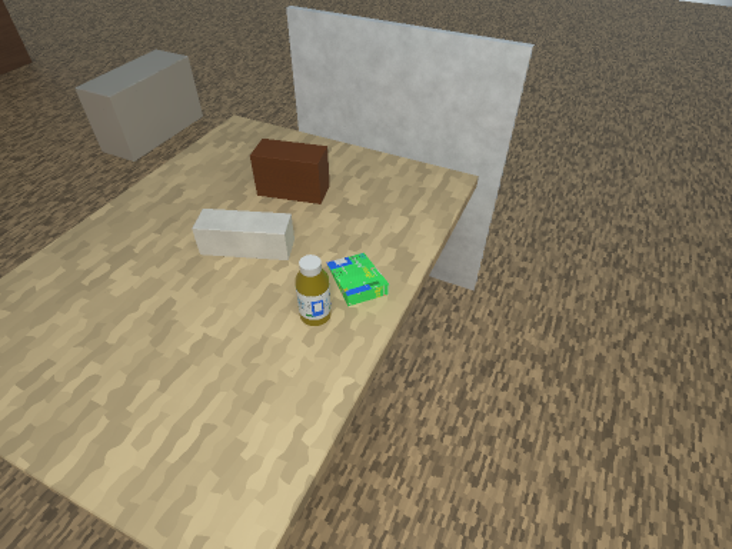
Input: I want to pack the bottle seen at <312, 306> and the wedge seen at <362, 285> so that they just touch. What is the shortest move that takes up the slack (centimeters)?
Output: ~2.7 cm
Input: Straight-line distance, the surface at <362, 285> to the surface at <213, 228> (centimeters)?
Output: ~26.3 cm
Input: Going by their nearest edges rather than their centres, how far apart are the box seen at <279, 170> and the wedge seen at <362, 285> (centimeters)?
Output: ~15.8 cm
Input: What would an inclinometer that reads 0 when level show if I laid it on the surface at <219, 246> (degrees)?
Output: ~90 degrees
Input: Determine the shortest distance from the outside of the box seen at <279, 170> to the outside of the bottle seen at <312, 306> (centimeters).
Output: ~25.3 cm
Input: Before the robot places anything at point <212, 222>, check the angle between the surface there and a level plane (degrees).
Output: ~2 degrees
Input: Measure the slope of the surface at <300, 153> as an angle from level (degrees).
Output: ~1 degree
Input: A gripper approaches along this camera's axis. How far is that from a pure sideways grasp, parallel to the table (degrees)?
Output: ~45 degrees
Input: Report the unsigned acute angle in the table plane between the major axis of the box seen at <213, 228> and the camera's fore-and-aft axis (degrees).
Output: ~85 degrees
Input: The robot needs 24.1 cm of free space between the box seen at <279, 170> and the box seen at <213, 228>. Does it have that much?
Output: no
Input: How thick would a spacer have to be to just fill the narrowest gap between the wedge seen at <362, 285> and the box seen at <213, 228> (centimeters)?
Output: ~6.5 cm
